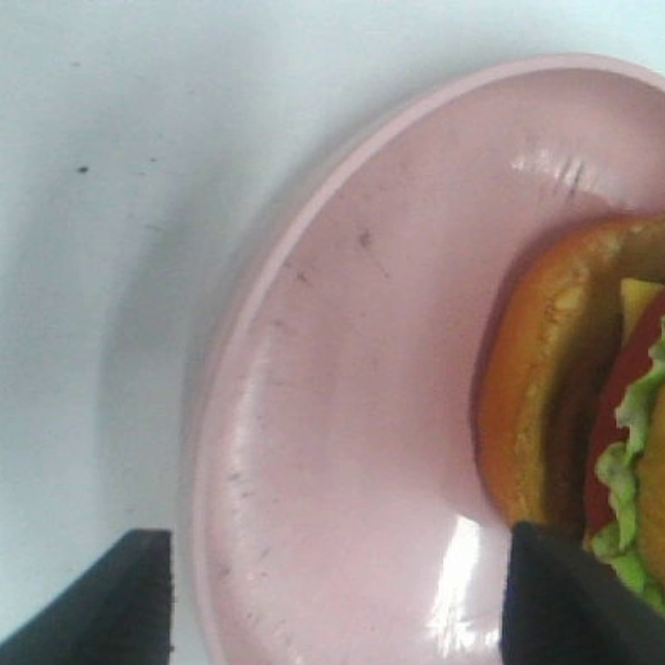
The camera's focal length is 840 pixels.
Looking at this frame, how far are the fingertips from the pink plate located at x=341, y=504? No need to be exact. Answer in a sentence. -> The pink plate lies roughly 10 cm from the fingertips.
